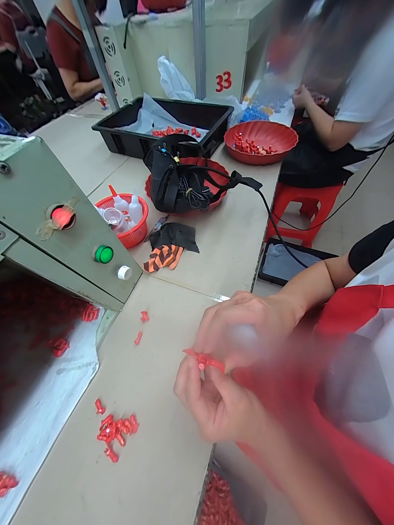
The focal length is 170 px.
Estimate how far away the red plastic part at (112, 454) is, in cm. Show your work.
Edge pixels: (106, 446), (117, 462)
Real size ≈ 2.7 cm
Size in the image = √((117 − 106)² + (462 − 446)²) = 19 px
Depth = focal length × real size ÷ size in the image = 170 × 2.7 ÷ 19 = 24.2 cm
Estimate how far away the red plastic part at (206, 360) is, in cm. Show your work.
Edge pixels: (182, 351), (224, 369)
Real size ≈ 5.1 cm
Size in the image = √((224 − 182)² + (369 − 351)²) = 46 px
Depth = focal length × real size ÷ size in the image = 170 × 5.1 ÷ 46 = 18.8 cm
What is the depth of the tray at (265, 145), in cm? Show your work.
Edge pixels: (224, 140), (298, 140)
Real size ≈ 27.1 cm
Size in the image = 298 − 224 = 74 px
Depth = focal length × real size ÷ size in the image = 170 × 27.1 ÷ 74 = 62.3 cm
